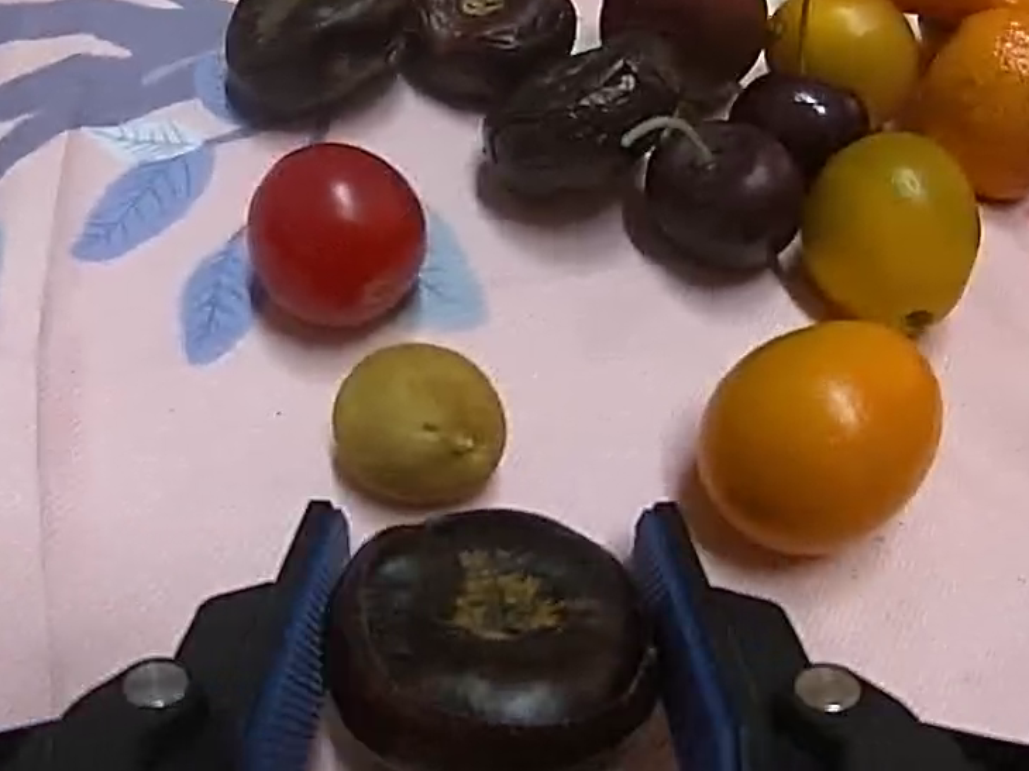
Swinging the camera right or left would put the red tomato seen at [336, 233] farther from the centre of view. Which is it? -> right
Which one, the dark brown round fruit seen at [495, 642] or the red tomato seen at [336, 233], is not the rightmost of the two? -> the red tomato
Which of the dark brown round fruit seen at [495, 642] or the red tomato seen at [336, 233] would a ball rolled straight from the camera at constant speed take longer to hit, if aimed at each in turn? -> the red tomato
